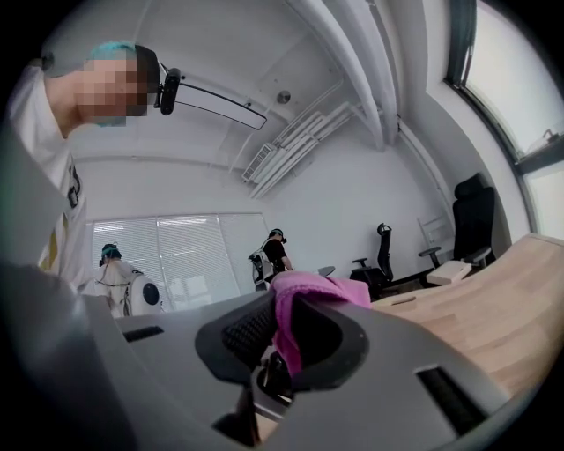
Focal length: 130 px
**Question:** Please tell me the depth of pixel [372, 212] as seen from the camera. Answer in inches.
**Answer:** 71.0

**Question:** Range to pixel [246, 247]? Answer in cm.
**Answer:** 250.4

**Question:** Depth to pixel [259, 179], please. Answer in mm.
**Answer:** 2674

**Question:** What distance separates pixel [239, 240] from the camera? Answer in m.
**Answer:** 2.474

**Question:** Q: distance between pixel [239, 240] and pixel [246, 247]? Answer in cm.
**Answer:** 19.3

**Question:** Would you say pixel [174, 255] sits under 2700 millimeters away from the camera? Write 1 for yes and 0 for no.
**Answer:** 1

